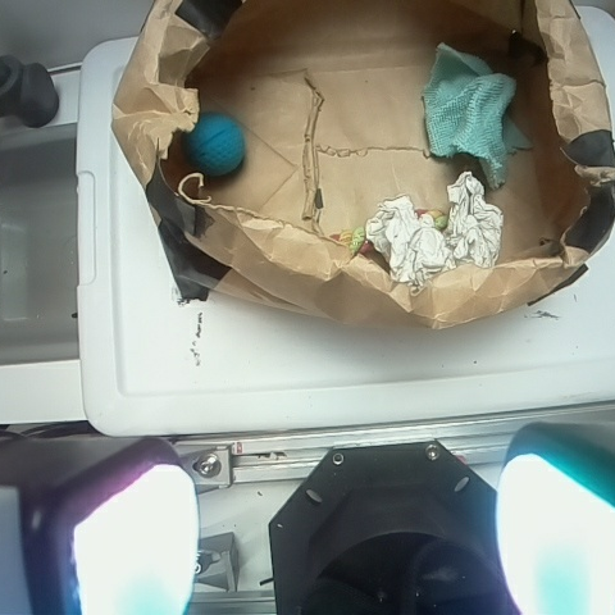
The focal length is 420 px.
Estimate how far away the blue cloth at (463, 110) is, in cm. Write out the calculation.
Real size: about 8.3 cm
Opposite edges: (424, 89), (528, 146)
Size in pixels = sqrt((528 - 424)^2 + (146 - 89)^2) = 119 px
Distance = focal length * real size / size in pixels = 420 * 8.3 / 119 = 29.3 cm
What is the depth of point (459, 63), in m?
0.279
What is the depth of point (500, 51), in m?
0.303
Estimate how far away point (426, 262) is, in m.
0.255
